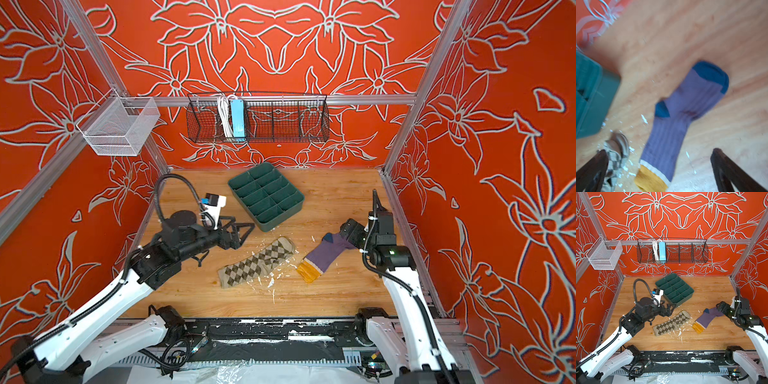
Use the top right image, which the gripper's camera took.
Lining my fingers up with the green divided tray located at (603, 103) takes a sideways move of 18.0cm to the left.
Relative to the end effector, the purple sock located at (677, 116) falls on the right.
In the pointing direction, the distance still to close between the jaws and the purple sock located at (677, 116) is 14.2cm.
